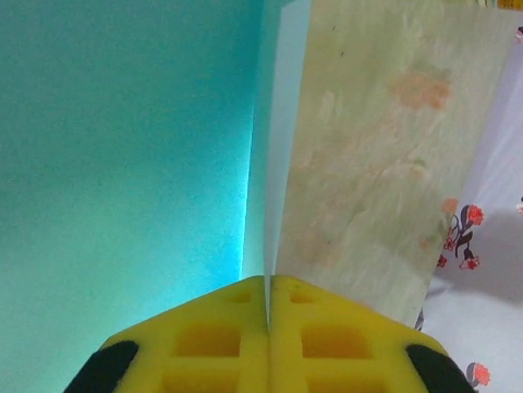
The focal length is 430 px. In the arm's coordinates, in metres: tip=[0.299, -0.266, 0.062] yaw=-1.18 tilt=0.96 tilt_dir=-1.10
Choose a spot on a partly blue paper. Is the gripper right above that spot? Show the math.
Partly blue paper: at (106, 112)
Spot straight below the gripper: (131, 199)
Offset right in the image ≈ -0.004 m
Offset up in the image ≈ 0.028 m
Image right, in the arm's axes = (cos(yaw), sin(yaw)) = (cos(-1.18), sin(-1.18)) = (0.381, -0.925)
Image up, in the arm's axes = (-sin(yaw), cos(yaw)) = (0.925, 0.381)
Move = offset right · image right + offset up · image up = -0.004 · (0.381, -0.925) + 0.028 · (0.925, 0.381) = (0.024, 0.014) m
Goal = tip + move = (0.299, -0.266) + (0.024, 0.014) = (0.323, -0.252) m
Length of the move = √(0.024² + 0.014²) = 0.028 m
Lined up (within 0.02 m)? 0.028 ≥ 0.02, so no
